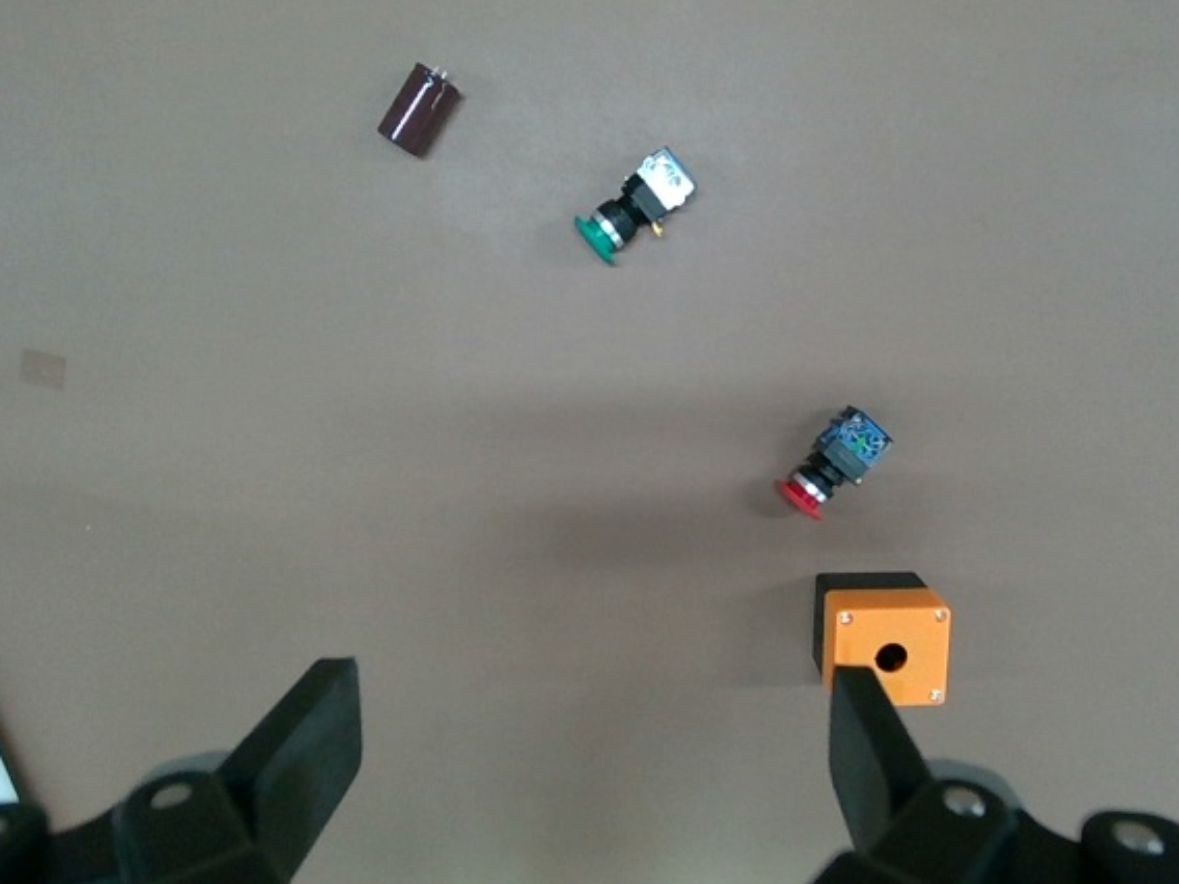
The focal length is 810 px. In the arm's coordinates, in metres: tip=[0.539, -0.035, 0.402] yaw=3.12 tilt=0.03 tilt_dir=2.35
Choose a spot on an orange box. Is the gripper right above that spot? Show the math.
Orange box: at (887, 623)
Going straight down, the gripper lands at: (622, 396)
Offset right in the image ≈ 0.174 m
Offset up in the image ≈ -0.147 m
Image right, in the arm's axes = (cos(yaw), sin(yaw)) = (cos(3.12), sin(3.12)) = (-1.000, 0.022)
Image up, in the arm's axes = (-sin(yaw), cos(yaw)) = (-0.022, -1.000)
Move = offset right × image right + offset up × image up = 0.174 × (-1.000, 0.022) + (-0.147) × (-0.022, -1.000) = (-0.171, 0.151) m
New position = tip + move = (0.539, -0.035) + (-0.171, 0.151) = (0.368, 0.116) m
Length of the move = √((-0.171)² + 0.151²) = 0.228 m
Lined up (within 0.02 m)? 0.228 ≥ 0.02, so no
